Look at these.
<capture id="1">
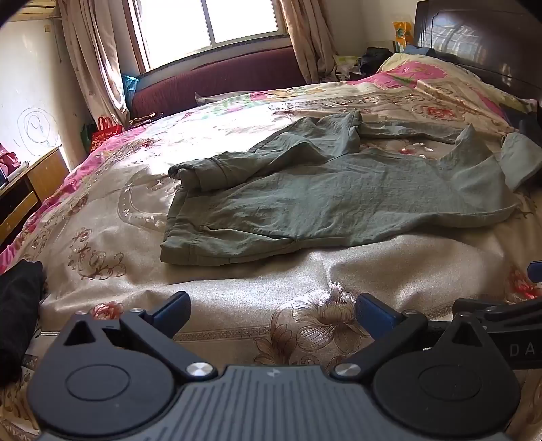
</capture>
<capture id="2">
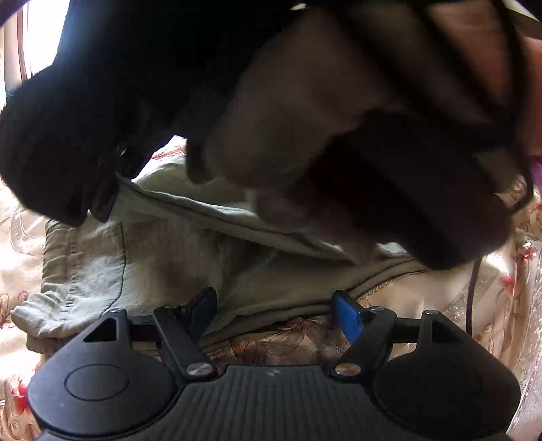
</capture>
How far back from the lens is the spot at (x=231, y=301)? approx. 14.6 centimeters
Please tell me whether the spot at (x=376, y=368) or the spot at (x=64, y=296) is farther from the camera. the spot at (x=64, y=296)
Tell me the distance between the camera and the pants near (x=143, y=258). approx. 18.4 centimeters
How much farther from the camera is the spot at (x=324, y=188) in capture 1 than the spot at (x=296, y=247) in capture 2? 16.6 centimeters
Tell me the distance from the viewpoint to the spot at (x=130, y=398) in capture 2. approx. 4.2 centimeters
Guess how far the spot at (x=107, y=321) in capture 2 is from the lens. approx. 7.8 centimeters
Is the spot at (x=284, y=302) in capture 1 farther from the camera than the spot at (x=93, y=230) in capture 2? no
